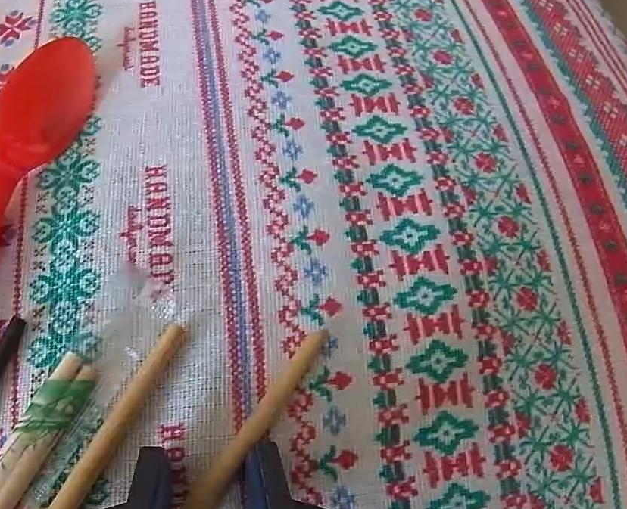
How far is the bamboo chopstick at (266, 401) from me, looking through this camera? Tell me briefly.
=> Roughly 128 mm.
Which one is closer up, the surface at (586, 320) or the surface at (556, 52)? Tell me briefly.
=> Looks like the surface at (586, 320).
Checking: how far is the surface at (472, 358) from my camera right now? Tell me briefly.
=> Its depth is about 142 mm.
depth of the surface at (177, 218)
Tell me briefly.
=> It's roughly 146 mm from the lens.
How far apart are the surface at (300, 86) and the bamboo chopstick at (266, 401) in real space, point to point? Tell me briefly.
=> The distance is about 98 mm.
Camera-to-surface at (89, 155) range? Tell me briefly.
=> 151 mm from the camera.
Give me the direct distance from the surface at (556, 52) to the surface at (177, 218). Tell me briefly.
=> I get 164 mm.
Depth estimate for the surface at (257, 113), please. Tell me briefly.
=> Somewhere near 165 mm.
